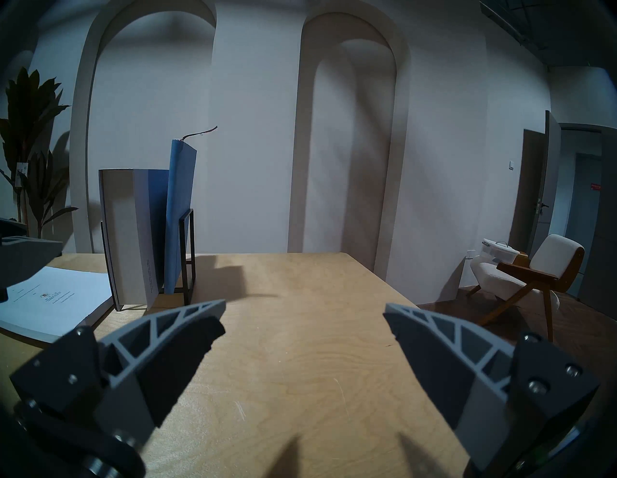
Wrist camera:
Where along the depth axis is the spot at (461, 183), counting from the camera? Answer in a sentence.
The estimated depth of the spot at (461, 183) from the camera is 179.2 cm.
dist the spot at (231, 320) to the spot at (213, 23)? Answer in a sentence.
The real-world distance between the spot at (231, 320) and the spot at (213, 23) is approximately 178.5 cm.
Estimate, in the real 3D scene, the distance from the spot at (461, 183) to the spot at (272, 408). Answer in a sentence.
The estimated distance from the spot at (272, 408) to the spot at (461, 183) is 214.9 cm.
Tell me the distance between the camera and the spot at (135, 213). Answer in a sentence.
The depth at the spot at (135, 213) is 24.2 cm.
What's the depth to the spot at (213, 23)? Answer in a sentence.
The depth at the spot at (213, 23) is 122.1 cm.
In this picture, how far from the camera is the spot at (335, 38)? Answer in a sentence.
The depth of the spot at (335, 38) is 145.2 cm.
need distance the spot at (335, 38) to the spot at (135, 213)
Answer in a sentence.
The real-world distance between the spot at (335, 38) and the spot at (135, 213) is approximately 187.3 cm.
